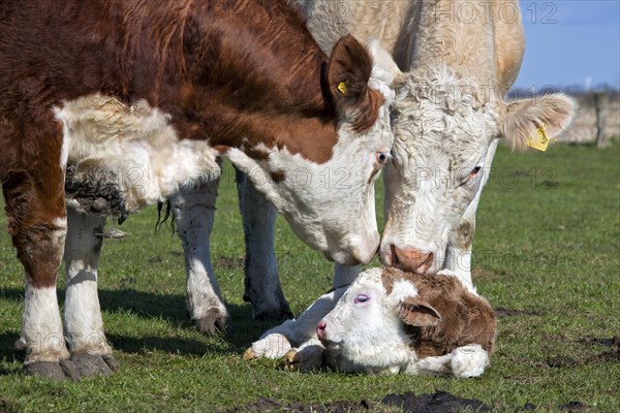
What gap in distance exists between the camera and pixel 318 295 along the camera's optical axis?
61.2ft

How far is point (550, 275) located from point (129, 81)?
1087 cm

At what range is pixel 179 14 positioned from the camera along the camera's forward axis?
11.2 meters

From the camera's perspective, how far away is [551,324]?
15.6 metres

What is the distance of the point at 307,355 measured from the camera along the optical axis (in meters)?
12.1

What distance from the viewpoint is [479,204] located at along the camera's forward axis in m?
36.9

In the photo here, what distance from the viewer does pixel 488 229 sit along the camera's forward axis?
29.8 m

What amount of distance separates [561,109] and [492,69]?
1.86ft

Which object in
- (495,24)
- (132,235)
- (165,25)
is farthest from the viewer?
(132,235)

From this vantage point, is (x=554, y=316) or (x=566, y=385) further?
(x=554, y=316)

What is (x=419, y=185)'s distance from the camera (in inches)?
540

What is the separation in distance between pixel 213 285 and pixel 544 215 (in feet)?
60.0

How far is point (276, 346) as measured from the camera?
12734 millimetres

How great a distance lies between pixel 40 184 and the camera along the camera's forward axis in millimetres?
10805

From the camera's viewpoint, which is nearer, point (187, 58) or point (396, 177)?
point (187, 58)

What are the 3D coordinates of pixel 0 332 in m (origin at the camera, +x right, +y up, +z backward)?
(-2.11, -0.86, -14.38)

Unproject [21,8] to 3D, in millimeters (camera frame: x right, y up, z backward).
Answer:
(-1480, 1014, -10797)

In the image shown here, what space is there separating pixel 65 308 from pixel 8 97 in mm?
2206

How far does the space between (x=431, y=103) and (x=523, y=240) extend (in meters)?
13.6

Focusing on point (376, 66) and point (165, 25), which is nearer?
point (165, 25)

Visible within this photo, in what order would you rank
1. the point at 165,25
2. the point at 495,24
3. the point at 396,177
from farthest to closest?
the point at 495,24 > the point at 396,177 > the point at 165,25

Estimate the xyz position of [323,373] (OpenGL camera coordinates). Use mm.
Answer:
(79, -942, -11891)

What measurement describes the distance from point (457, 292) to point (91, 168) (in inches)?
92.3
